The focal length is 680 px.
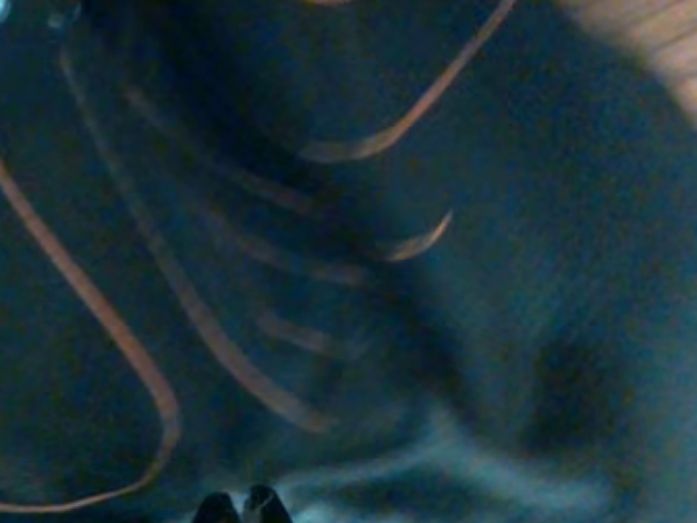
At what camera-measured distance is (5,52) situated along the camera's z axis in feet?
0.333

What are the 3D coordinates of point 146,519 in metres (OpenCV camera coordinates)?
(-0.039, 0.050, 0.123)

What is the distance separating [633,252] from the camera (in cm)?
12.1

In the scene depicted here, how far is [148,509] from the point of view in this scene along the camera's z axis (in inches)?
4.84

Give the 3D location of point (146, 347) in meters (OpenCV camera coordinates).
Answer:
(-0.036, 0.015, 0.116)

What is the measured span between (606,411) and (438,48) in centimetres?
7.0

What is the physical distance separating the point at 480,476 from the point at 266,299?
5.1 cm

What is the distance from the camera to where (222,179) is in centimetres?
11.1

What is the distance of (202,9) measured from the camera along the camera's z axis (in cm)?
10.3

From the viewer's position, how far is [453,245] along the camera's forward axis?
11.7cm

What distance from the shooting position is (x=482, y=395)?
124mm

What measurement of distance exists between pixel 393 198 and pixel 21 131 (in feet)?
0.204

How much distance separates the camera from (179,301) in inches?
4.52

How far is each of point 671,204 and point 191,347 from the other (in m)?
0.083

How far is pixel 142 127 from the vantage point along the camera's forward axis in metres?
0.107

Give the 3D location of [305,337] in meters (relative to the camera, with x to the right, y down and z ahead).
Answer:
(-0.008, 0.013, 0.119)

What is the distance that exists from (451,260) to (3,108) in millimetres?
78

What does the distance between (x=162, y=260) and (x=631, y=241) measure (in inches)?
3.09
